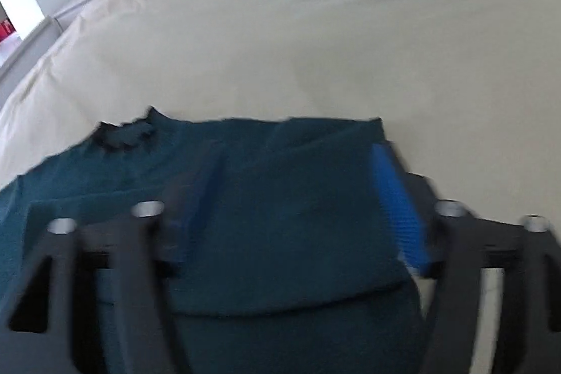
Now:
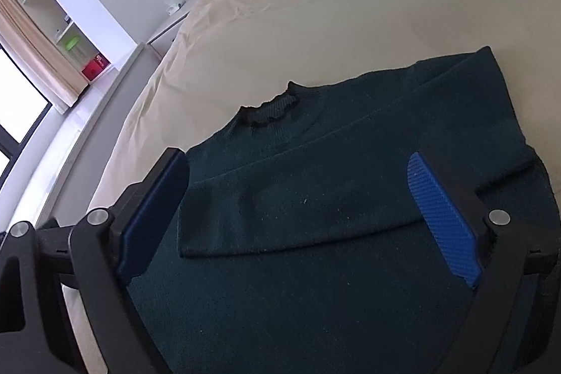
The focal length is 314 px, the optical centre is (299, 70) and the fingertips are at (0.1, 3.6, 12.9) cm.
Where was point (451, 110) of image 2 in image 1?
[317, 191]
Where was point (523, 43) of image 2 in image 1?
[425, 118]
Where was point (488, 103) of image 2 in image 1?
[365, 191]
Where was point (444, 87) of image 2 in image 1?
[314, 159]
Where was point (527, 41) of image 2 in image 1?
[431, 116]
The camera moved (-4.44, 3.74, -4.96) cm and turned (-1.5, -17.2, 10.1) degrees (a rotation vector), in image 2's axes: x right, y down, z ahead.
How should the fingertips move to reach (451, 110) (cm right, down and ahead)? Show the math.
Match in image 1: (317, 191)
Lens distortion: large, but it mostly cancels out here
Without the rotation = (317, 191) rotated by (1.5, 17.2, -10.1) degrees = (438, 176)
Parallax in y = 176 - 110 = 66 px
Pixels from centre = 176 - 70 = 106 px
Depth = (focal length * move down - pixels from centre * move ahead) / parallax = (314 * 3.74 - 106 * (-4.96)) / 66 = (1174.36 - (-525.76)) / 66 = 1700.12 / 66 = 25.8 cm
Right of the camera ~ 13.8 cm
Down from the camera ~ 3.6 cm
From the fingertips = (right, down, depth) - fingertips = (13.8, 3.6, 25.8) - (0.1, 3.6, 12.9) = (13.7, 0.0, 12.9) cm
Is that point where the fingertips would close? no
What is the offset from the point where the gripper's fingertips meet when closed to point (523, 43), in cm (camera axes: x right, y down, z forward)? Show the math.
Match in image 1: (425, 118)
Lens distortion: too large to triangulate
Depth ~ 25.4 cm
Right of the camera ~ 22.4 cm
Down from the camera ~ -2.7 cm
From the fingertips = (right, down, depth) - fingertips = (22.4, -2.7, 25.4) - (0.1, 3.6, 12.9) = (22.3, -6.3, 12.5) cm
Is that point where the fingertips would close? no
